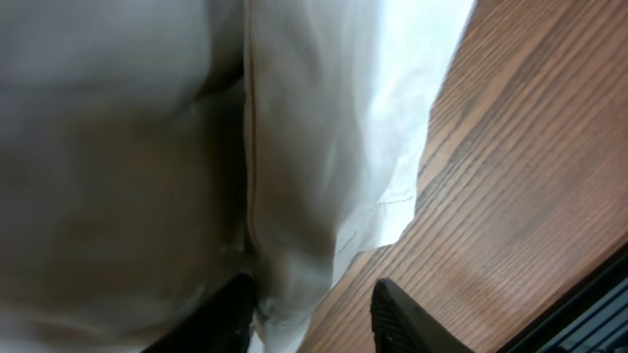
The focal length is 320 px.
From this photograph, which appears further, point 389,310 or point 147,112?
point 147,112

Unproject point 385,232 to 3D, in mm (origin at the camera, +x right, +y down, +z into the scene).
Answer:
(46, 37, 211)

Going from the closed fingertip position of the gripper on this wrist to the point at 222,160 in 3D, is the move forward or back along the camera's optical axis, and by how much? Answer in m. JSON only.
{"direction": "forward", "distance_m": 0.080}

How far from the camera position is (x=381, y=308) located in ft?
0.280

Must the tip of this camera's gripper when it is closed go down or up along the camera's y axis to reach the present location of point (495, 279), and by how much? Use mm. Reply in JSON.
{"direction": "down", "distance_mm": 47}

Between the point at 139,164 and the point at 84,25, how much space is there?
6.7 cm

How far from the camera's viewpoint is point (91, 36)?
138 mm

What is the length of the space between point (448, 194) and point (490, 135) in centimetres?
4.5

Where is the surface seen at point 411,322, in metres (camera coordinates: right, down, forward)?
(0.020, 0.030, 0.065)

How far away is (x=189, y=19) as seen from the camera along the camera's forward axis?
14.2cm

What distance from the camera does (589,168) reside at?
0.738 ft

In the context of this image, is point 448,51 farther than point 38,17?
Yes

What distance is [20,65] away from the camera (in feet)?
0.456

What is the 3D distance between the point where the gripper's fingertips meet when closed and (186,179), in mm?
111

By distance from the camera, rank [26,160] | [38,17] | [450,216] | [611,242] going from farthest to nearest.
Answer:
[611,242]
[450,216]
[26,160]
[38,17]

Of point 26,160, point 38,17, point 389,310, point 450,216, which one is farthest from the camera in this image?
point 450,216

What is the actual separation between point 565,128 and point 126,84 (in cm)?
26.2

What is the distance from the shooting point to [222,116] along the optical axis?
0.165m

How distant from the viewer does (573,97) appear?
201 millimetres

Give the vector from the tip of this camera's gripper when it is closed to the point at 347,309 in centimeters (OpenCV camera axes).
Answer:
(2.5, 6.3, 13.8)

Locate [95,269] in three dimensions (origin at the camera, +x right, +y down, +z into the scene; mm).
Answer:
(-126, 53, 181)

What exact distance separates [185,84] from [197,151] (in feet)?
0.115

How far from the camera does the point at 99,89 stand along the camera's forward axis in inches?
5.85

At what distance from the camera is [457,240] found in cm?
22.8

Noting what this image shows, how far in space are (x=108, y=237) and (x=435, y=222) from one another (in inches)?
7.97

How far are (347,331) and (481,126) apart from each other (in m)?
0.174

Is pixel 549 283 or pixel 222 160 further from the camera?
pixel 549 283
